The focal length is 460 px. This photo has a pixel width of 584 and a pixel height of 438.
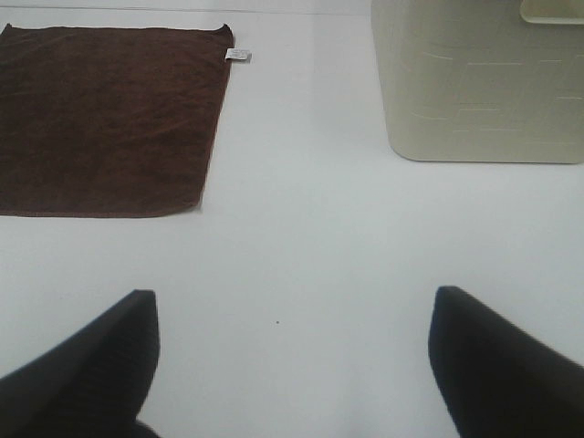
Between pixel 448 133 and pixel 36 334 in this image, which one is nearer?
pixel 36 334

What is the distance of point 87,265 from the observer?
419mm

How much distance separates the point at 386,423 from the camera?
1.093ft

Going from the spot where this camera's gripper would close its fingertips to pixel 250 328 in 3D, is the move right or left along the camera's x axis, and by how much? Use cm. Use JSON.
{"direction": "left", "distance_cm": 3.5}

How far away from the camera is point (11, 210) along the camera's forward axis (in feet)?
1.499

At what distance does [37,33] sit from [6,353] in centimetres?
48.1

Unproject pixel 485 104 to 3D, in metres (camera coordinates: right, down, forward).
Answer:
(0.179, -0.091, 0.425)

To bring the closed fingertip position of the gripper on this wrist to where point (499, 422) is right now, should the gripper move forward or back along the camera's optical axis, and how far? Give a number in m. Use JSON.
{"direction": "back", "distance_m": 0.033}

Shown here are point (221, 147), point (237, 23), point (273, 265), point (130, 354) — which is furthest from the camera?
point (237, 23)

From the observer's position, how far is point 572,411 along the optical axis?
0.066m

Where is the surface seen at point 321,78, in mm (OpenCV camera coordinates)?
(38, -163, 595)

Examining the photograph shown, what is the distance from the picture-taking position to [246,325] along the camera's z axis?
38.1 centimetres

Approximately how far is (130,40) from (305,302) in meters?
0.466

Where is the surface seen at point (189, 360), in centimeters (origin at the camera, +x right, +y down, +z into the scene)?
(-8.1, 12.5, 36.3)

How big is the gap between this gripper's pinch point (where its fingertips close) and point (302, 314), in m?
0.274

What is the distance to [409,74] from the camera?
0.422m

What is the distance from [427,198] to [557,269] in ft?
0.426

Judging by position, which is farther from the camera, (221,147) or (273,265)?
(221,147)

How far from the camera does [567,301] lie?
0.394 m

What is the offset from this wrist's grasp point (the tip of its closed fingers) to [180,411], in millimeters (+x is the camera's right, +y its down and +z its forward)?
(-83, 123, 220)

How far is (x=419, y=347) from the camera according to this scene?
14.52 inches

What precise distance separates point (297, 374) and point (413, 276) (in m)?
0.136

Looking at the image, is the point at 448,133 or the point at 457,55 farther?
the point at 448,133

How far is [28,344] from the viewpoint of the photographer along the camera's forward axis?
37.2 centimetres

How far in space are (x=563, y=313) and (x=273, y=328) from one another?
0.800 feet

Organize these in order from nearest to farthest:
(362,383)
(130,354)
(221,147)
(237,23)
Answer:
(130,354) → (362,383) → (221,147) → (237,23)

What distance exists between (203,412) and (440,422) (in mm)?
173
